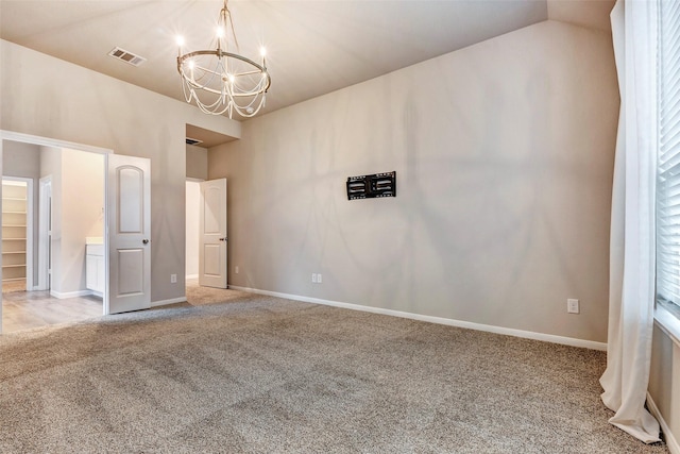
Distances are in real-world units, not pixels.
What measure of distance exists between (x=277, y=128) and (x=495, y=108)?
3.30m

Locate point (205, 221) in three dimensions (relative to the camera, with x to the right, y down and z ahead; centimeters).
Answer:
(-260, -10, 634)

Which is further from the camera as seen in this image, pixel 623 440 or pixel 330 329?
pixel 330 329

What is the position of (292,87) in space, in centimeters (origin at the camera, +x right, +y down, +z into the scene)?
(-65, -192, 452)

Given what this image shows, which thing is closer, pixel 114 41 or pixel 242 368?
pixel 242 368

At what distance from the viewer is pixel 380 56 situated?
376cm

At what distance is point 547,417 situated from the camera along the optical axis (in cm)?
184

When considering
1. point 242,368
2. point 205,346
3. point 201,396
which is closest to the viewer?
point 201,396

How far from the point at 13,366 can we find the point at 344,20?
13.2 feet

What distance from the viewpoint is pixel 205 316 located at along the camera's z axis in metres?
4.07

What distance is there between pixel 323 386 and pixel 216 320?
6.97 feet

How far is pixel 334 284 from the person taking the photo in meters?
4.67

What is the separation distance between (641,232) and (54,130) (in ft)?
17.8

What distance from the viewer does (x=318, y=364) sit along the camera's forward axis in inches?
102

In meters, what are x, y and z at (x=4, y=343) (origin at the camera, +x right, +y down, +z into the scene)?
(-3.14, 1.09, 3.07)

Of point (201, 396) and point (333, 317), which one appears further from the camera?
point (333, 317)

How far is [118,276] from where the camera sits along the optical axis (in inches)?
167

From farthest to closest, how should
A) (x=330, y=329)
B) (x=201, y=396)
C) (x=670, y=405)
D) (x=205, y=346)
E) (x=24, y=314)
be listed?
(x=24, y=314), (x=330, y=329), (x=205, y=346), (x=201, y=396), (x=670, y=405)

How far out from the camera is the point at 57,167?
18.3 feet

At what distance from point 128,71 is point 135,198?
1.59m

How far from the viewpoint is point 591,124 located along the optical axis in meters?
2.92

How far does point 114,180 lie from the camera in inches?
166

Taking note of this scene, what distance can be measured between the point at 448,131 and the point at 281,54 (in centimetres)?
206
